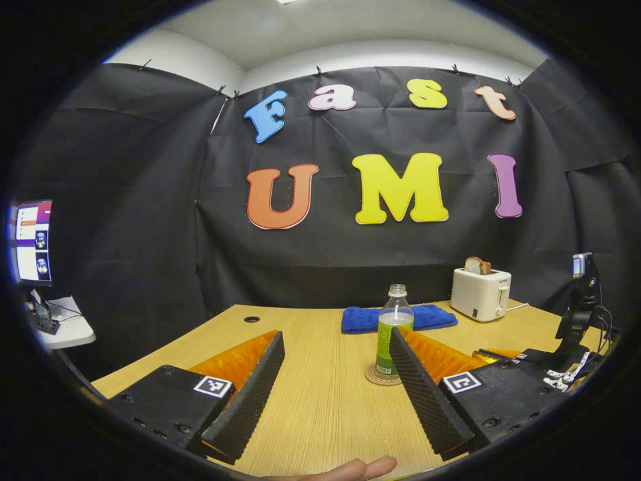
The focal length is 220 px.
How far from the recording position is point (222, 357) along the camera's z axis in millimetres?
99

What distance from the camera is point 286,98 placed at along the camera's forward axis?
826mm

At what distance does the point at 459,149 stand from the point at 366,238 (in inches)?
21.60

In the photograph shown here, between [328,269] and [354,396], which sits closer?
[354,396]

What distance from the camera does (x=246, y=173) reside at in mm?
811

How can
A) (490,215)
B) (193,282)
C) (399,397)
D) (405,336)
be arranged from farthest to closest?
1. (193,282)
2. (490,215)
3. (399,397)
4. (405,336)

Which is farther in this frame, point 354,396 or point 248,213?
point 248,213

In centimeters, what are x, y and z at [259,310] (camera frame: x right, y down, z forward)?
(-21.4, 27.4, 68.1)

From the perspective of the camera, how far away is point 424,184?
0.647 meters

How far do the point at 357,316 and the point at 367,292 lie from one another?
0.132 meters

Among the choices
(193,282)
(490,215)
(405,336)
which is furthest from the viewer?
(193,282)

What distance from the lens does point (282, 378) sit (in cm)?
29.9

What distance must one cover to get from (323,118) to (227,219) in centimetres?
61.6

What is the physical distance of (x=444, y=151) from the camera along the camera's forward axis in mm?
637

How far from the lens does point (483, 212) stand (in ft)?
1.963

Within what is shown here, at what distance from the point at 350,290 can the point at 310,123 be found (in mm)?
769

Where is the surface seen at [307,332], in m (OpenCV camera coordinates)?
(-0.037, 0.271, 0.510)

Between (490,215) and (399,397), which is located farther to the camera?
(490,215)

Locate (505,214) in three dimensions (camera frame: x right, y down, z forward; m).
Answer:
(0.675, -0.116, 0.562)

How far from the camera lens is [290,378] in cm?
29.9

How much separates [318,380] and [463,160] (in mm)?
884

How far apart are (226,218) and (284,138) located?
446 mm

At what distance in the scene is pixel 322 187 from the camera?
0.735 meters
